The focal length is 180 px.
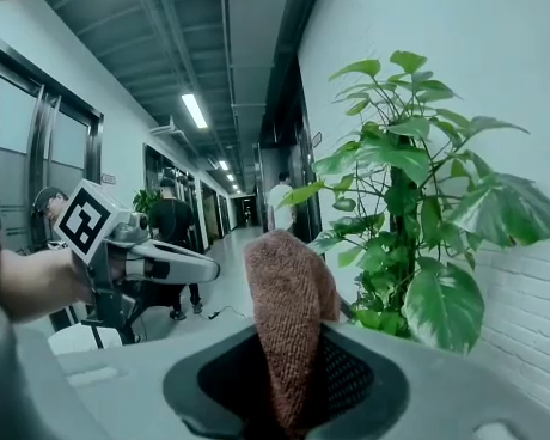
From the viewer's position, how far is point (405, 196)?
436 millimetres

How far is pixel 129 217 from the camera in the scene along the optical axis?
7.85 inches

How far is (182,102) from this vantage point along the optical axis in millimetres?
2779

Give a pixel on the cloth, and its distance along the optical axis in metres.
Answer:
[287, 310], 0.076 metres

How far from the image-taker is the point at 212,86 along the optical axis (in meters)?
2.572

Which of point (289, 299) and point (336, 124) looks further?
point (336, 124)

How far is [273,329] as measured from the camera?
0.072 m

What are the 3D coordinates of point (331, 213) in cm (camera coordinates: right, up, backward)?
(59.1, 7.1, -182.1)

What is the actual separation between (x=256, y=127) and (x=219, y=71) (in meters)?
1.426

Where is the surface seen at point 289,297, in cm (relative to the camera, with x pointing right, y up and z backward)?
(0.7, -3.6, -8.0)

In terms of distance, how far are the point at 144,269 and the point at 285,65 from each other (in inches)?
119.61

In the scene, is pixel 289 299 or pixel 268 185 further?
pixel 268 185

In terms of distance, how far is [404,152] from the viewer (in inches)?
12.24

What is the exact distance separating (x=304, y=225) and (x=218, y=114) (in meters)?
2.844

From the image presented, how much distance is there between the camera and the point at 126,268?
0.166 meters

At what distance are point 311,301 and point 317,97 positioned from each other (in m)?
2.113

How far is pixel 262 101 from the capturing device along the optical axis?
8.965ft

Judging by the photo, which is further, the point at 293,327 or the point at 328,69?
the point at 328,69
